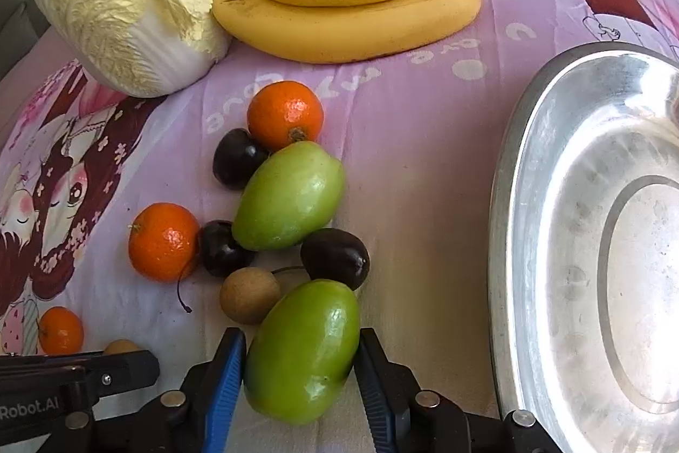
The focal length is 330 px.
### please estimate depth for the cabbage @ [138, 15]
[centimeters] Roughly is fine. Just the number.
13

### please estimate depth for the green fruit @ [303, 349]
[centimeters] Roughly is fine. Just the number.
10

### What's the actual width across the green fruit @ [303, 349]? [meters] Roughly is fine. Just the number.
0.03

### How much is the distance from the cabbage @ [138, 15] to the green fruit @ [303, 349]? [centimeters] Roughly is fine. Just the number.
19

